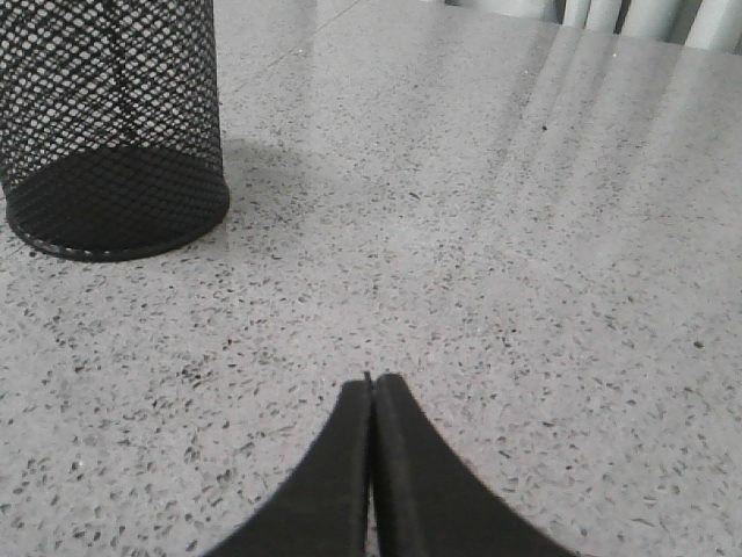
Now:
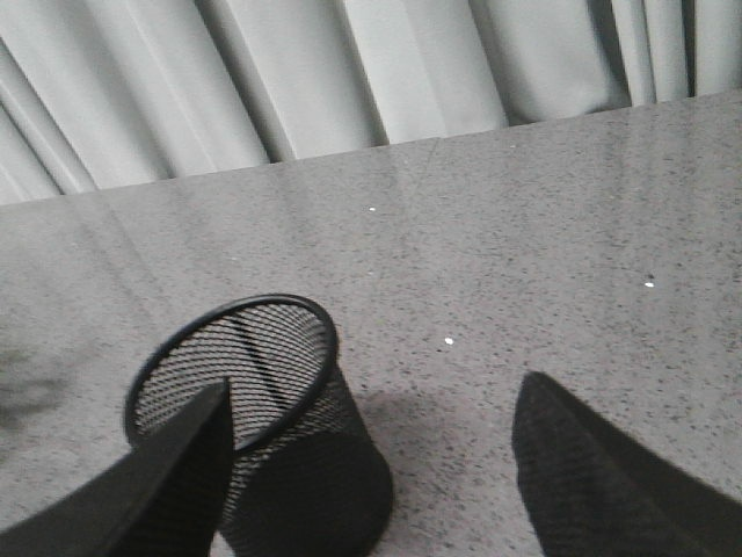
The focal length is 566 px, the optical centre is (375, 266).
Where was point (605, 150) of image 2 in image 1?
[530, 43]
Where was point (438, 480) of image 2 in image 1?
[283, 212]
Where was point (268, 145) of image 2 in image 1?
out of view
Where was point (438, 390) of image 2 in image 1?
[308, 153]
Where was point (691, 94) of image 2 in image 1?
[616, 32]
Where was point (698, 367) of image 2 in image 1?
[565, 193]
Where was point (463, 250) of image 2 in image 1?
[369, 68]
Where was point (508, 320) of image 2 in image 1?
[397, 125]
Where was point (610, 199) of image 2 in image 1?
[523, 74]
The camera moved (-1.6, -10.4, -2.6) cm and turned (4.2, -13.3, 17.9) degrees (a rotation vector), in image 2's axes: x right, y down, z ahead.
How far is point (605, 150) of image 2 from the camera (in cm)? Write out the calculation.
Same point in image 1: (530, 43)
Lens distortion: small
Corrected for the turn = (530, 43) rotated by (-4.2, 13.3, -17.9) degrees = (597, 14)
Disparity in y = 14 - 150 = -136 px
Pixels from centre = 14 - 266 = -252 px
Depth = (focal length × move down - pixels from centre × move ahead) / disparity = (566 × (-10.4) - (-252) × (-2.6)) / (-136) = (-5886.4 - 655.2) / (-136) = -6541.6 / (-136) = 48.1 cm
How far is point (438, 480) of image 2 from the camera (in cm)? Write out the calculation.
Same point in image 1: (283, 212)
Lens distortion: small
Corrected for the turn = (283, 212) rotated by (-4.2, 13.3, -17.9) degrees = (408, 264)
Disparity in y = 264 - 480 = -216 px
Pixels from centre = 264 - 266 = -2 px
Depth = (focal length × move down - pixels from centre × move ahead) / disparity = (566 × (-10.4) - (-2) × (-2.6)) / (-216) = (-5886.4 - 5.2) / (-216) = -5891.6 / (-216) = 27.3 cm
